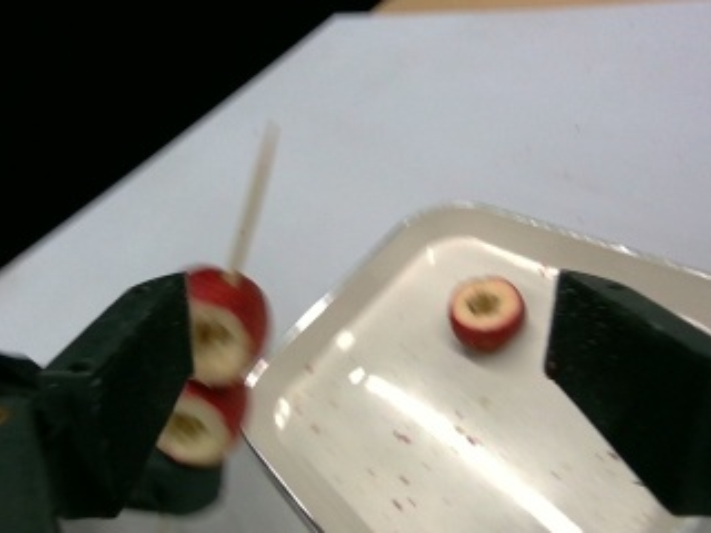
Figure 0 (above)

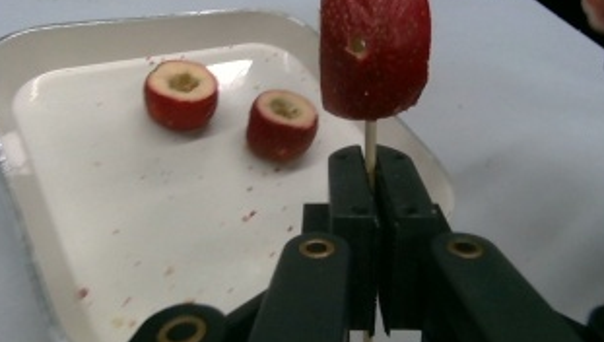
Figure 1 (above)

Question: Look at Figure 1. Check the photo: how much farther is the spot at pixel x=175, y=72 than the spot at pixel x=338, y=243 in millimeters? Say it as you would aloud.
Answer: one hundred two millimetres

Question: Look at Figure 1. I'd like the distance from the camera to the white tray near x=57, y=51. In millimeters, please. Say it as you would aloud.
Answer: one hundred seventy-seven millimetres

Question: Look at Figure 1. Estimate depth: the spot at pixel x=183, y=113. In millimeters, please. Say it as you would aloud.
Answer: one hundred sixty-five millimetres

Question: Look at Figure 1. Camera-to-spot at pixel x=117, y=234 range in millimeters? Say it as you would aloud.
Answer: one hundred forty-two millimetres

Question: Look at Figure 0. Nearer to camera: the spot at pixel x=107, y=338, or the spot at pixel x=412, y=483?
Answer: the spot at pixel x=107, y=338

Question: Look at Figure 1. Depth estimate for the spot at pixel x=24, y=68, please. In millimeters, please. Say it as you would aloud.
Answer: one hundred seventy millimetres

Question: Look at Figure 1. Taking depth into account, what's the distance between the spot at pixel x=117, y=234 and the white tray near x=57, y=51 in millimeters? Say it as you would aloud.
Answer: eighty-nine millimetres

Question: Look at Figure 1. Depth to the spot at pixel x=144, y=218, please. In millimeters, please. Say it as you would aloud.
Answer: one hundred forty-eight millimetres

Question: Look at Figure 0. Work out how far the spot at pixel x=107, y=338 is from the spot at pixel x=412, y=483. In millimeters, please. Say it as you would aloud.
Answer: one hundred thirty-six millimetres

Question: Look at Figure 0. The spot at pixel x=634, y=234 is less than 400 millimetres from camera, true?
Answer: yep

